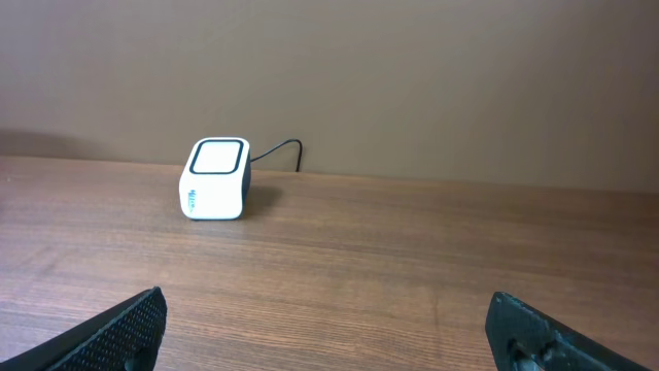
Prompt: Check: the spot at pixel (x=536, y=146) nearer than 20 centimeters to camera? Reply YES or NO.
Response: NO

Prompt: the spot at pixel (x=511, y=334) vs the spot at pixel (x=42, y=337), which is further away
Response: the spot at pixel (x=42, y=337)

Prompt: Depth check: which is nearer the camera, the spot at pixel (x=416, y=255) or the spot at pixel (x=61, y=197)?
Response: the spot at pixel (x=416, y=255)

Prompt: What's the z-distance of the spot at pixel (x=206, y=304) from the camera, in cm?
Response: about 34.0 centimeters

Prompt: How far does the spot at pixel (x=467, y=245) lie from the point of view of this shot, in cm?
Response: about 43.5 centimeters

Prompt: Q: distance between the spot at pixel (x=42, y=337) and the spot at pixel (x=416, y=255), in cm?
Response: about 39.1 centimeters

